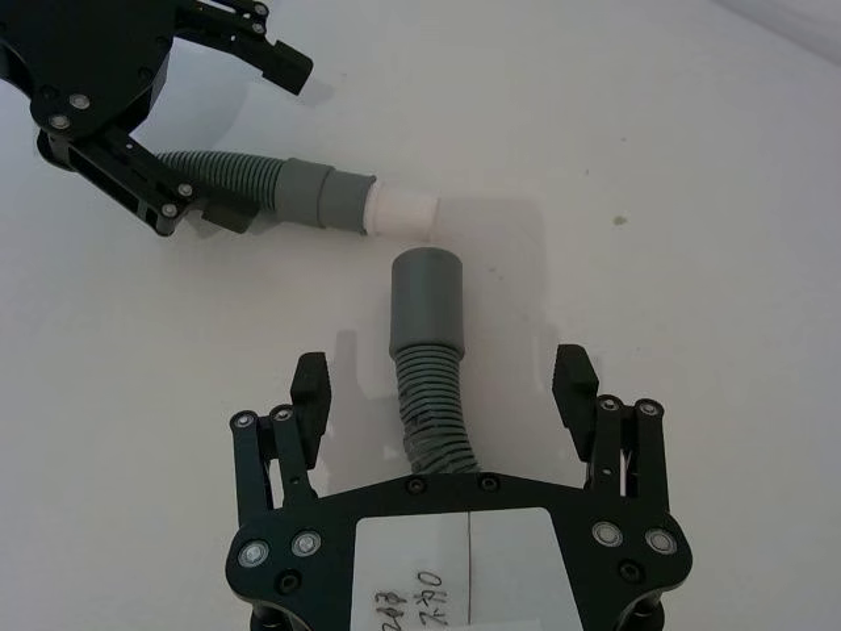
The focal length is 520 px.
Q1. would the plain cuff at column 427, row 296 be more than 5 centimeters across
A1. No.

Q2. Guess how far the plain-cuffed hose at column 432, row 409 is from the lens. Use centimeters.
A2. 14.9

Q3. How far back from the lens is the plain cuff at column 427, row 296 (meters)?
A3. 0.167

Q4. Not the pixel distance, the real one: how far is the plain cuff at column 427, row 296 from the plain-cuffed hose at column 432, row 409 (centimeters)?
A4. 3.8

